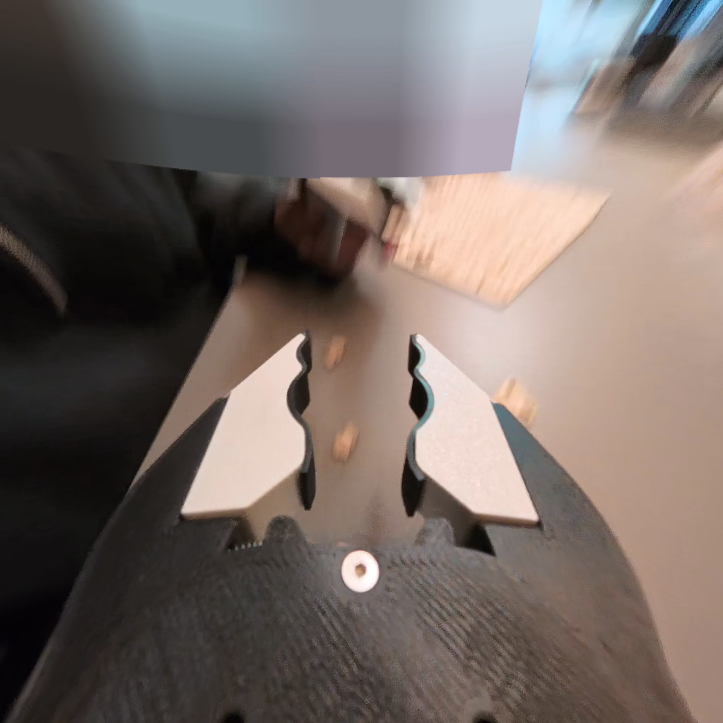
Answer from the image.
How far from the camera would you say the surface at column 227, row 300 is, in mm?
307
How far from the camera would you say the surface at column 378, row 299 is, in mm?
276
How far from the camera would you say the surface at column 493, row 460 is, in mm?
73
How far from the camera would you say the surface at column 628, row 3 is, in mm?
751
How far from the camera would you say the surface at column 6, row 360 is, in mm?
161
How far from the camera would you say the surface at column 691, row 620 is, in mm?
130
